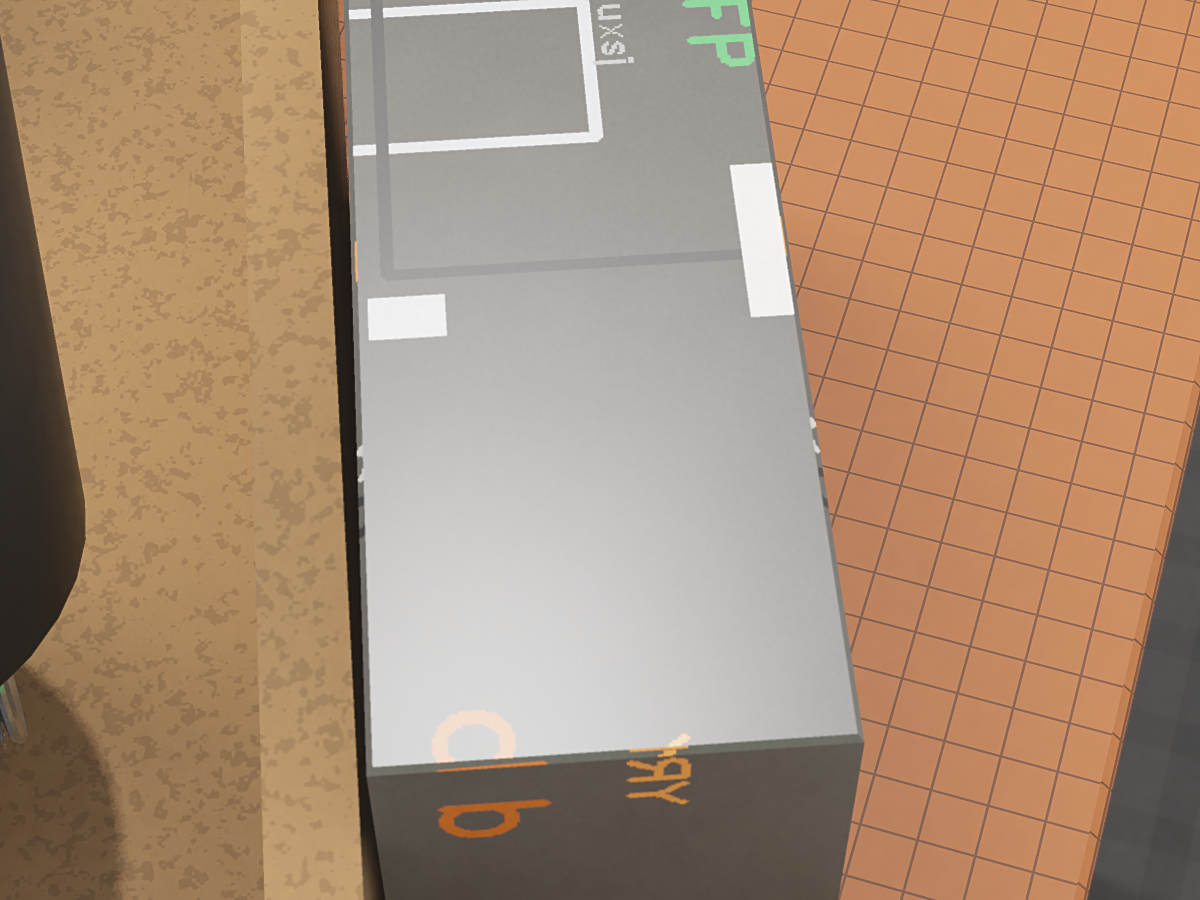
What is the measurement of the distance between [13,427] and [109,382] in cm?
12.1

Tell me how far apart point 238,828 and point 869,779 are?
98 millimetres

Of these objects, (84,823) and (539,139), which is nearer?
(539,139)

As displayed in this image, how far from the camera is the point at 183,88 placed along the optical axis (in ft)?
1.61

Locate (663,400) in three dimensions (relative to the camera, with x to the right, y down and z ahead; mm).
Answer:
(8, -6, 341)

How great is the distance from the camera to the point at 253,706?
1.365ft

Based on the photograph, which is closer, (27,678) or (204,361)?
(27,678)

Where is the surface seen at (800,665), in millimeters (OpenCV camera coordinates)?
(24, 26, 318)

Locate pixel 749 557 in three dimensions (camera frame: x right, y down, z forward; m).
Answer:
(0.019, 0.013, 0.327)

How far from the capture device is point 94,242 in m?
0.47

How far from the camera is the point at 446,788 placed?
1.032 feet

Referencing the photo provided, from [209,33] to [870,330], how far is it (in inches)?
5.47

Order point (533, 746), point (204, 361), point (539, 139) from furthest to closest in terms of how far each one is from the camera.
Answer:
1. point (204, 361)
2. point (539, 139)
3. point (533, 746)

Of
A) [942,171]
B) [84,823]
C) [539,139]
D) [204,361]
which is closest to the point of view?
[539,139]

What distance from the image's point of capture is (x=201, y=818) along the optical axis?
0.41m

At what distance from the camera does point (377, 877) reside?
1.197ft

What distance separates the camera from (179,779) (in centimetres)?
40.9

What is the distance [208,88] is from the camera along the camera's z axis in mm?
492

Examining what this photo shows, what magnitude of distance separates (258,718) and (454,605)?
101 mm

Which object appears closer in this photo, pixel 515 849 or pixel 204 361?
pixel 515 849

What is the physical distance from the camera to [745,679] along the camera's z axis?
317 mm

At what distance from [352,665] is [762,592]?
0.181 feet
